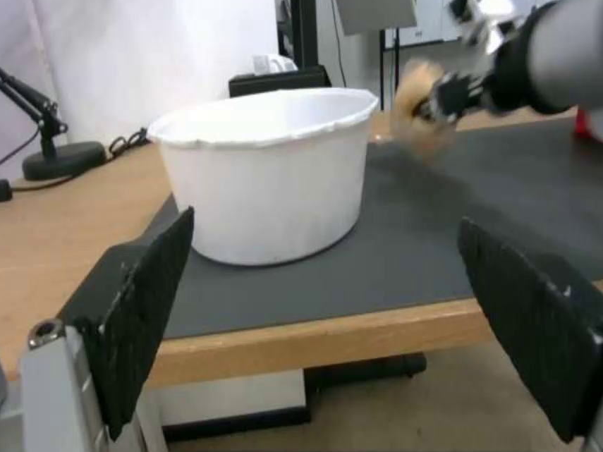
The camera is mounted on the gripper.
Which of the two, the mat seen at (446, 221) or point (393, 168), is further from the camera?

Point (393, 168).

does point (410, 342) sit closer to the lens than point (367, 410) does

Yes

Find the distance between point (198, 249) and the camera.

Depth: 13.5 inches.

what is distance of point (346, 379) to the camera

Estimated at 50.3 inches.

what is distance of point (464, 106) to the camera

That's 14.8 inches.

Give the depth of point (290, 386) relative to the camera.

Its depth is about 43.9 inches.

